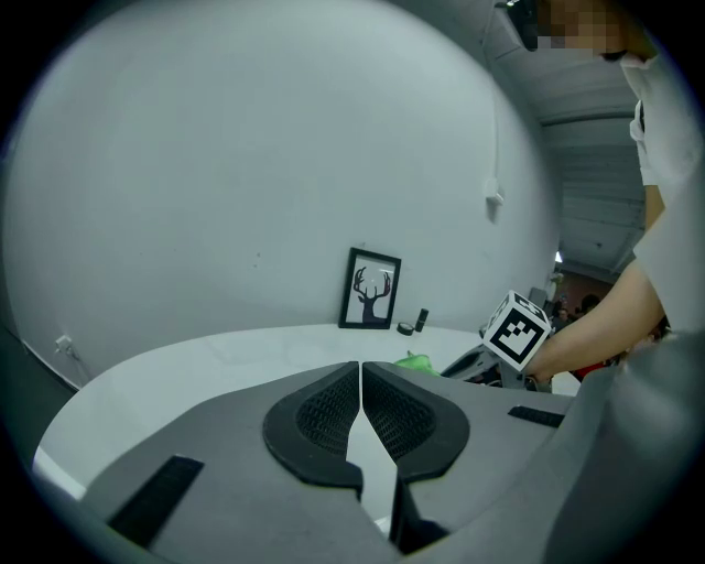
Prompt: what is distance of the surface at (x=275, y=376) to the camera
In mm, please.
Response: 220

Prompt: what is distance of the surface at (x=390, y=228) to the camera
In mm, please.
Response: 443

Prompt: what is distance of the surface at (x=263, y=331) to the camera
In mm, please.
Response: 316

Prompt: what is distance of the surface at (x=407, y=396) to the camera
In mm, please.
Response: 67

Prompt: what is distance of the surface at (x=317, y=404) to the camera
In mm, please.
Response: 66

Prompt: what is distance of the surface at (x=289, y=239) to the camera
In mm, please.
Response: 363

